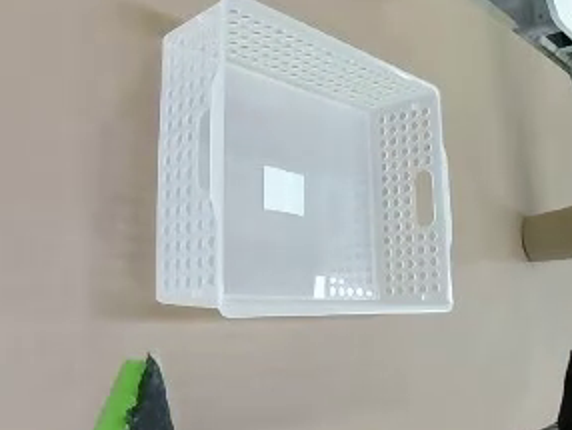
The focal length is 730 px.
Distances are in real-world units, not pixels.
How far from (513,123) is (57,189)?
713 millimetres

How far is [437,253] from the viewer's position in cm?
65.0

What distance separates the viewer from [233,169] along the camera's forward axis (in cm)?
55.0

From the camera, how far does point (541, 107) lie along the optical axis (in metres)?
1.058

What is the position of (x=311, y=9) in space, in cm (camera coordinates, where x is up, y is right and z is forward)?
(18.8, 2.1, 64.5)

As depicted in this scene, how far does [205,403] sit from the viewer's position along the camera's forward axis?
50.0cm

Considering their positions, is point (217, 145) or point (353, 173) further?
point (353, 173)

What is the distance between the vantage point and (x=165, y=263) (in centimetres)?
47.9

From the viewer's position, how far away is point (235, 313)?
434 millimetres

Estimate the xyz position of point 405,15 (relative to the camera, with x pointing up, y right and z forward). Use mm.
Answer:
(221, 131, 774)

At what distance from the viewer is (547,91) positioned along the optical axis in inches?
43.21

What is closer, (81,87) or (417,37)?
(81,87)

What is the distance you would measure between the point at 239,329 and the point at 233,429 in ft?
0.245

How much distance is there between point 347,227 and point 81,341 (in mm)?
292

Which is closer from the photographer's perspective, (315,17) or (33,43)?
(33,43)

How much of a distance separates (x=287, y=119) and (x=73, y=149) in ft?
0.695

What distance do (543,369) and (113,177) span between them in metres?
0.716

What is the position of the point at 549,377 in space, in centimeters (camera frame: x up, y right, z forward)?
(-23.5, 36.6, 96.3)

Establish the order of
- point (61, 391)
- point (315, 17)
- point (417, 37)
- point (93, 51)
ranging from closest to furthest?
1. point (61, 391)
2. point (93, 51)
3. point (315, 17)
4. point (417, 37)

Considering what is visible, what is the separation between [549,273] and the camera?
1006mm

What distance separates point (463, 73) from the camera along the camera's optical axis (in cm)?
86.6

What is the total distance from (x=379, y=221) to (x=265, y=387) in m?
0.213

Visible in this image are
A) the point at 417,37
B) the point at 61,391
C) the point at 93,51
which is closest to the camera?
the point at 61,391
